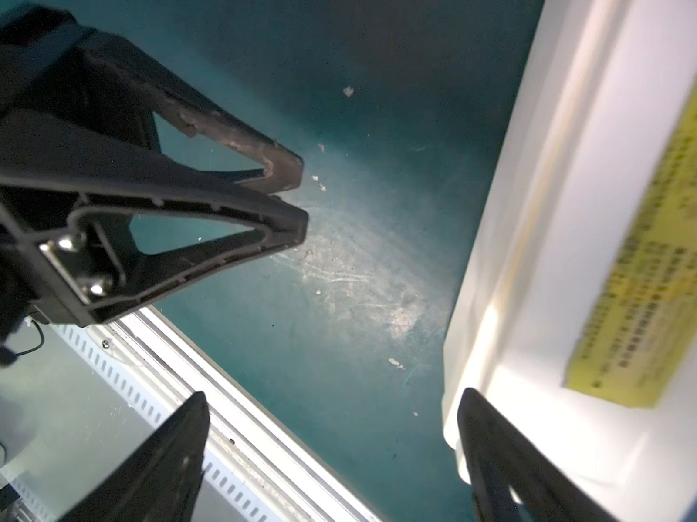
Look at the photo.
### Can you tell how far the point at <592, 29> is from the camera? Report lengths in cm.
Approximately 9.1 cm.

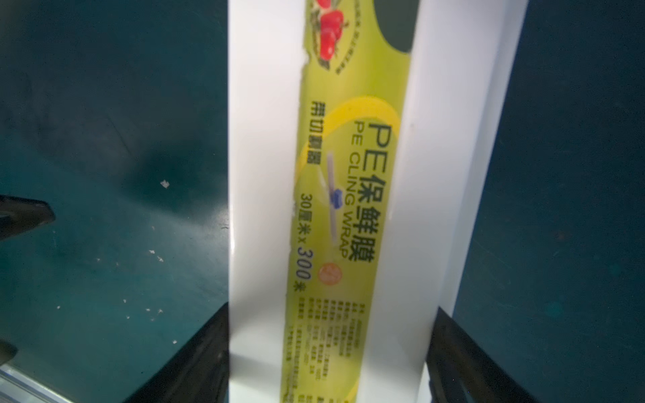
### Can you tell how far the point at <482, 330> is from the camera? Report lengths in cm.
Approximately 17.6 cm.

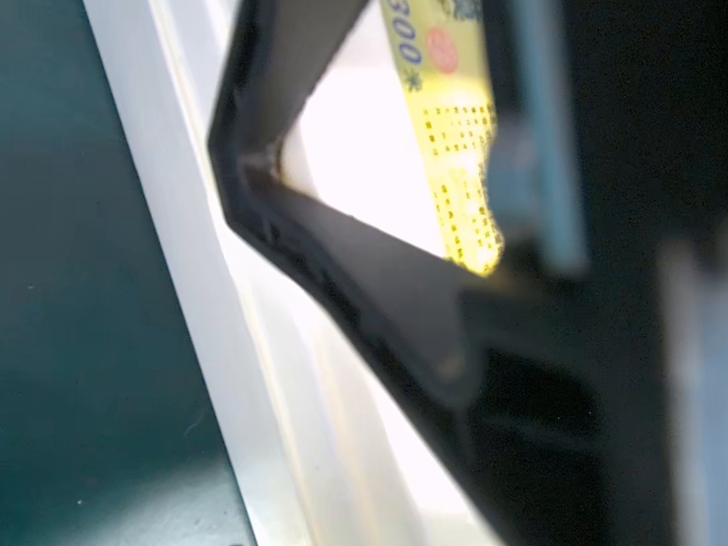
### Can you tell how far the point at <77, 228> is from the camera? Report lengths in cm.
Approximately 13.6 cm.

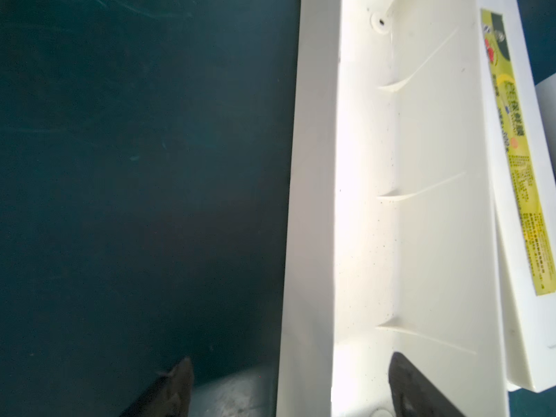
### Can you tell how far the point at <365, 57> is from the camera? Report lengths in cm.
Approximately 18.2 cm.

